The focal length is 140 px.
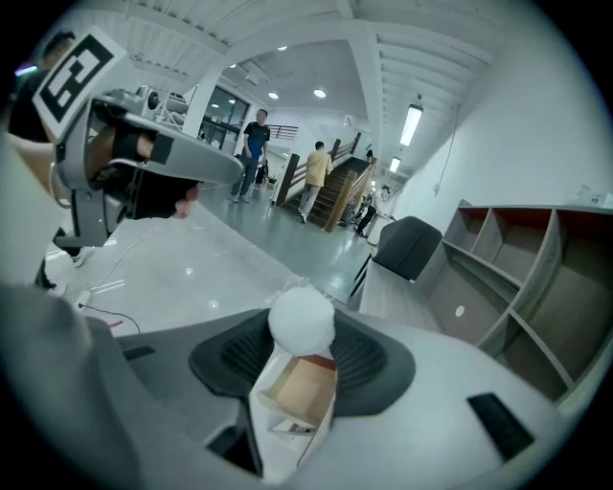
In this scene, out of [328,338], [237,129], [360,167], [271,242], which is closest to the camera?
[328,338]

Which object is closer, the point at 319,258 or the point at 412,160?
the point at 319,258

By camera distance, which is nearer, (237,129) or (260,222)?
(260,222)

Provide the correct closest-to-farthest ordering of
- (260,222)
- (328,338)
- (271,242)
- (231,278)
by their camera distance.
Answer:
(328,338) < (231,278) < (271,242) < (260,222)

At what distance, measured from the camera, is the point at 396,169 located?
3.469 metres

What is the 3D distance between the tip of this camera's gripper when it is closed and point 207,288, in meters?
1.288

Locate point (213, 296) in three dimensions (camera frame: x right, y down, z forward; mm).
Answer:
(-732, 450, 1012)

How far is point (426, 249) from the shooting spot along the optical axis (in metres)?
0.781

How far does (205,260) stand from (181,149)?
5.196 feet

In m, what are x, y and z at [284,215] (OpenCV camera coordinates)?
(-0.374, -0.488, 2.802)

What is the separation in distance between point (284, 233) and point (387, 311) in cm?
166.1

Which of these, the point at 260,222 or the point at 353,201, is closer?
the point at 260,222

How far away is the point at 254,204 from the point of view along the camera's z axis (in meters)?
2.831

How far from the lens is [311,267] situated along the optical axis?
144.1 cm

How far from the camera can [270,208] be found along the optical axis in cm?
299.4

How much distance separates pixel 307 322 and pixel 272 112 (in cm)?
748.7

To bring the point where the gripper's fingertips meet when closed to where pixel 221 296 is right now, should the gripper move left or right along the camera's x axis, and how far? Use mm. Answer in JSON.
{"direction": "left", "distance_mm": 667}

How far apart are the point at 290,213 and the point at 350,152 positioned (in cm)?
360.7

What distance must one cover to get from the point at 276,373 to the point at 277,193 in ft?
10.911

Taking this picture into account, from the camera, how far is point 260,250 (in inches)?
54.65

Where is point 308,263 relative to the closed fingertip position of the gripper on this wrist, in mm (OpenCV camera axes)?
(59, 189, 1383)

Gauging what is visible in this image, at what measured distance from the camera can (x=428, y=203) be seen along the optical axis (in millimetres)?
1418

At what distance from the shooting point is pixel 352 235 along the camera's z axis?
11.028 feet

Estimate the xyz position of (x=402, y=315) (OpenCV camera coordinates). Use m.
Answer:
(0.392, 0.298, 0.470)

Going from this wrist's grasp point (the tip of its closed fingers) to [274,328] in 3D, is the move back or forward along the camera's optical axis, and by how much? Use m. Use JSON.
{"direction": "back", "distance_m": 0.028}

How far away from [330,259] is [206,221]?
1772 mm

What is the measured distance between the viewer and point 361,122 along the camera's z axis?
4215 millimetres
